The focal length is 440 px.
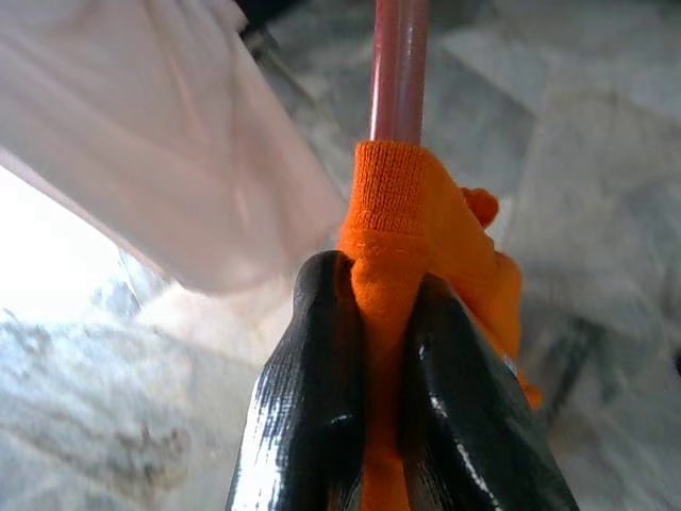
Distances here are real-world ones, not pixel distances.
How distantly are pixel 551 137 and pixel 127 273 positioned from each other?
973mm

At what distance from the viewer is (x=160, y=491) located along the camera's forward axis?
2.553 feet

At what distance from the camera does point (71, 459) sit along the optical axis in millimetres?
851

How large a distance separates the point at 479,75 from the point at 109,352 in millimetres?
1012

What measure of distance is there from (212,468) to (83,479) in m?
0.281

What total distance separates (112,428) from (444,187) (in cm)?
97.5

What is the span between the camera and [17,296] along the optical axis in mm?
1061

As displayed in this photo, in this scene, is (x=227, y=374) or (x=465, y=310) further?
(x=227, y=374)

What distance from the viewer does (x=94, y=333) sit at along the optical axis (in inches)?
37.48

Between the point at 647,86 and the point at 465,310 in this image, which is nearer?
the point at 465,310

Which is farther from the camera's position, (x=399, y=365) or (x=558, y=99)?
(x=558, y=99)

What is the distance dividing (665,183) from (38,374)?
1.363 metres

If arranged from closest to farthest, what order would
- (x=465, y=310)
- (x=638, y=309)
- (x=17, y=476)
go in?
(x=465, y=310) → (x=638, y=309) → (x=17, y=476)

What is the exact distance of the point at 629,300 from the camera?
719mm

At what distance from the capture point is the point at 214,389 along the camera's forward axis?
82.4cm

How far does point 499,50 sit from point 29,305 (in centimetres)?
126.1

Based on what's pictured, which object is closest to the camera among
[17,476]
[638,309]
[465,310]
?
[465,310]

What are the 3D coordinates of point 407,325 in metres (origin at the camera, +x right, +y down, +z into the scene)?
(0.011, 0.012, 0.072)

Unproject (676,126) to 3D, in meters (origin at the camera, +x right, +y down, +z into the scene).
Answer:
(0.650, -0.249, 0.826)

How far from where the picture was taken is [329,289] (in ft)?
0.240

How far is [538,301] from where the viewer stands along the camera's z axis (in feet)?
2.481

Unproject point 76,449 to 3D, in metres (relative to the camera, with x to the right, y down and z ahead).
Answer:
(-0.537, 0.394, 0.857)

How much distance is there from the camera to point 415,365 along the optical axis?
0.065m
